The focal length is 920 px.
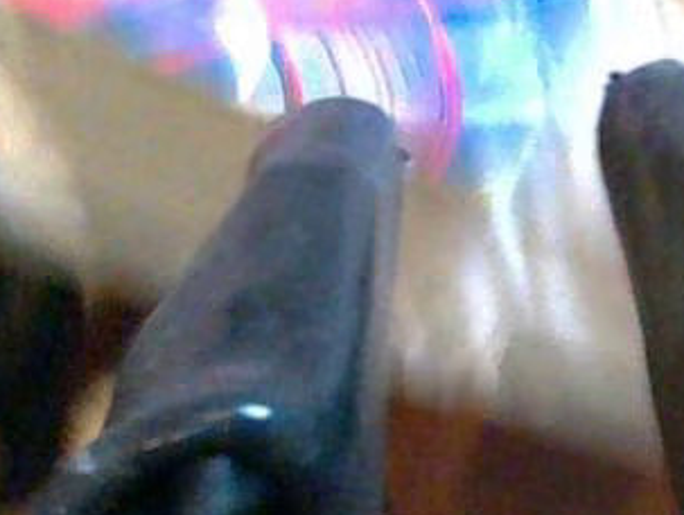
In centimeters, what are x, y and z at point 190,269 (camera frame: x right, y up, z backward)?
(-1.1, -0.1, -6.8)

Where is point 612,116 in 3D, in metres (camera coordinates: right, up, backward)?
(0.028, 0.015, -0.092)

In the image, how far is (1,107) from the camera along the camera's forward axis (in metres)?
0.286

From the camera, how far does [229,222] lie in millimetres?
70

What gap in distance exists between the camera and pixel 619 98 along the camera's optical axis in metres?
0.091

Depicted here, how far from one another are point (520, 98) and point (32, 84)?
0.142 meters

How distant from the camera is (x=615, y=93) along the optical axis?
9.4 centimetres

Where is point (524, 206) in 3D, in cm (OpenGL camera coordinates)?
(5.0, 1.4, -24.7)

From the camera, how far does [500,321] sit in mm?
276

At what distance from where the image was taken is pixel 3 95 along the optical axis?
282 millimetres

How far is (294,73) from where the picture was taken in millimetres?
235

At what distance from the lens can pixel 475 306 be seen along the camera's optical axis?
0.275m

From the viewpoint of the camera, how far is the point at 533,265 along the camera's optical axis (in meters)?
0.258
